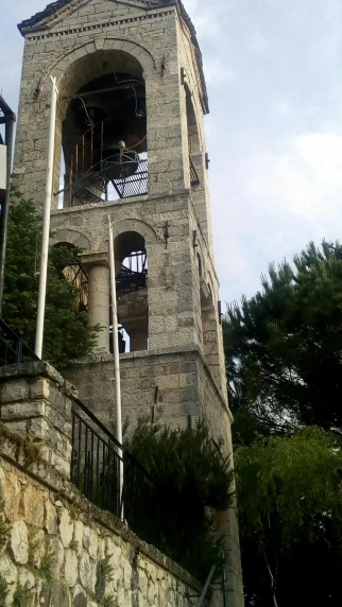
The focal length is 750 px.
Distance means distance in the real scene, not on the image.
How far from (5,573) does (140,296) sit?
11.8 m

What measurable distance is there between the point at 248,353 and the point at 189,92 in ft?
22.8

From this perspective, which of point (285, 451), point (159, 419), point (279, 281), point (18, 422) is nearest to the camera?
point (18, 422)

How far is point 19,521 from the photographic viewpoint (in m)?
3.79

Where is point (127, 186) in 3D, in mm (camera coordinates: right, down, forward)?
(-831, -2272, 14557)

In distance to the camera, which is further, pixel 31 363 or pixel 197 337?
pixel 197 337

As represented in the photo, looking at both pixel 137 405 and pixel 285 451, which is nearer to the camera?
pixel 137 405

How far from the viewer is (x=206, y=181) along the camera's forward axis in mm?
16091

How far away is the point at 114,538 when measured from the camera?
5228 millimetres

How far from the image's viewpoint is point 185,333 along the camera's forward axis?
1160cm

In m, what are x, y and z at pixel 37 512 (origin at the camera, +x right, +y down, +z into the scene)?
(-0.71, 1.11, 4.01)

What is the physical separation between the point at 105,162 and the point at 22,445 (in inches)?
478

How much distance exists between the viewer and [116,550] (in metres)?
5.24

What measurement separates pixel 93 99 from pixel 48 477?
13242mm

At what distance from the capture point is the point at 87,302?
12.9 m

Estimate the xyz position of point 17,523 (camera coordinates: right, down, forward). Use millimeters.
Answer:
(-763, 1097, 3762)

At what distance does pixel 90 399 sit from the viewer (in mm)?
11336

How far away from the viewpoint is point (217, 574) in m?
8.83

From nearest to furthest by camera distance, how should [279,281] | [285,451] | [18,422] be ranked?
[18,422] → [285,451] → [279,281]

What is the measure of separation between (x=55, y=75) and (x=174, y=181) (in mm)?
3774

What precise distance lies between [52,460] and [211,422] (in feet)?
25.2

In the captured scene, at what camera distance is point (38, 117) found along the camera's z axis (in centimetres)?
1492

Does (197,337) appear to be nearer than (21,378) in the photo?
No
